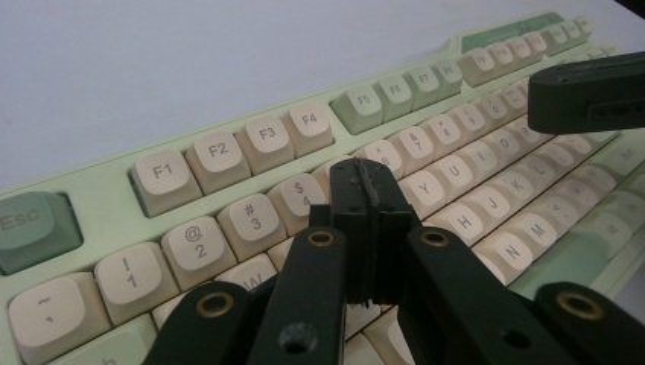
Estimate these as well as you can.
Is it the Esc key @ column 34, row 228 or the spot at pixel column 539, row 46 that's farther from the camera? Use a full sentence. Given the Esc key @ column 34, row 228 and the spot at pixel column 539, row 46, the farther one from the lens is the spot at pixel column 539, row 46.
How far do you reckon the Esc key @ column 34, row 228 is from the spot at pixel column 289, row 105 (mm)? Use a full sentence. distance from the Esc key @ column 34, row 228 to the spot at pixel column 289, row 105 is roughly 89 millimetres
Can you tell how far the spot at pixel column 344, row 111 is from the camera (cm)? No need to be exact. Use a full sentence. The depth of the spot at pixel column 344, row 111 is 14 centimetres.
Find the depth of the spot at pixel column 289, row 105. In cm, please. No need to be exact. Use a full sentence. The distance between the lens and the spot at pixel column 289, row 105 is 13 centimetres.
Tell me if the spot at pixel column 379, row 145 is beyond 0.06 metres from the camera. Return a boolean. True
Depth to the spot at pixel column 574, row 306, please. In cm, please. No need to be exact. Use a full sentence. Seen from the camera, the spot at pixel column 574, row 306 lies at a depth of 6 centimetres.
